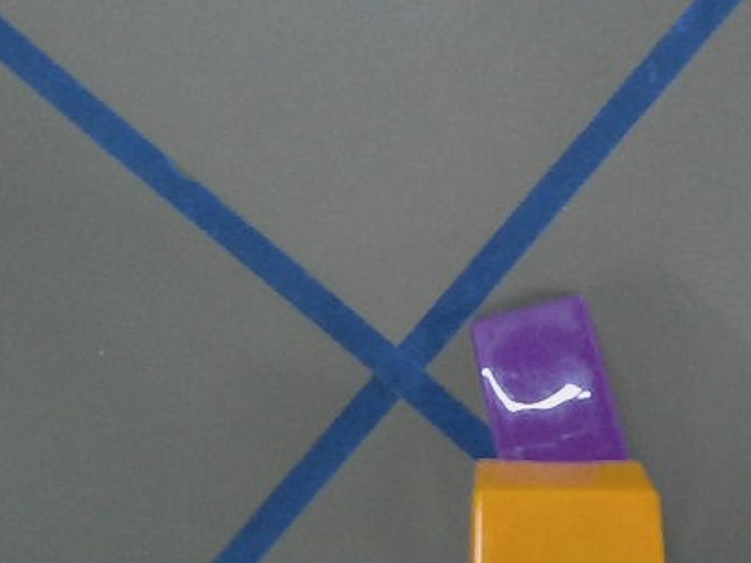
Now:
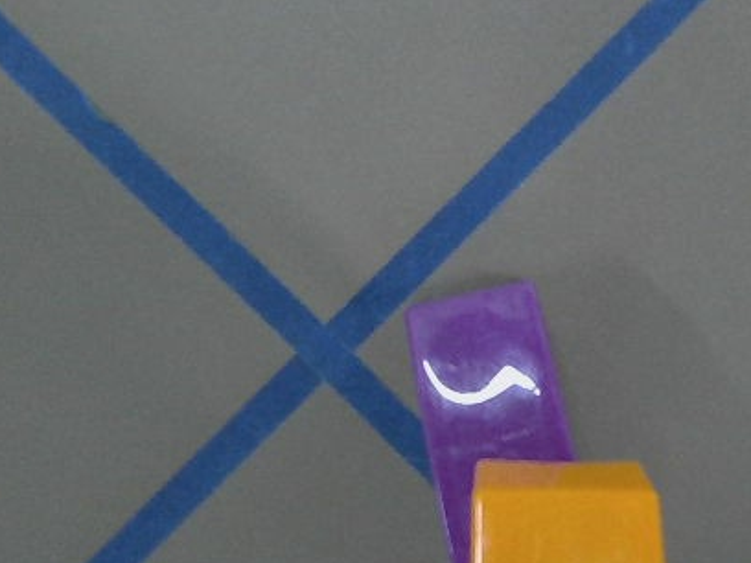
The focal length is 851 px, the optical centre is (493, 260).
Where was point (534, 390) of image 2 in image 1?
[588, 393]
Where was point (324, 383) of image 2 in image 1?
[401, 399]
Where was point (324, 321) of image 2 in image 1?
[396, 343]
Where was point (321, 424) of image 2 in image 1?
[400, 436]
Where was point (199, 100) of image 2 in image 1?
[270, 154]
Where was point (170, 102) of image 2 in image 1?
[244, 158]
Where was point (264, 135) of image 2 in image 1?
[330, 181]
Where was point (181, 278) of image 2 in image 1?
[266, 315]
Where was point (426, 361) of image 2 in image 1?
[490, 373]
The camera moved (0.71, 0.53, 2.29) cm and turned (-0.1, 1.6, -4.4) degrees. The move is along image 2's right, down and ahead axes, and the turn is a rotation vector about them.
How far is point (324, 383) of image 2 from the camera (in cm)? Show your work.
In image 1: (401, 399)
Lens distortion: small
With the camera's turn undone = (401, 399) rotated by (0.1, -1.6, 4.4) degrees = (367, 390)
Shift in x = 367 − 324 = 43 px
Pixels from centre = 367 − 493 = -126 px
Depth = (focal length × move right − pixels from centre × move ahead) ÷ shift = (851 × 0.71 − (-126) × 2.29) ÷ 43 = (604.21 − (-288.54)) ÷ 43 = 892.75 ÷ 43 = 20.8 cm
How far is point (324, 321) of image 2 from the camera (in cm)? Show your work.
In image 1: (396, 343)
Lens distortion: small
With the camera's turn undone = (396, 343) rotated by (0.1, -1.6, 4.4) degrees = (366, 333)
Shift in x = 366 − 324 = 42 px
Pixels from centre = 366 − 493 = -127 px
Depth = (focal length × move right − pixels from centre × move ahead) ÷ shift = (851 × 0.71 − (-127) × 2.29) ÷ 42 = (604.21 − (-290.83)) ÷ 42 = 895.04 ÷ 42 = 21.3 cm
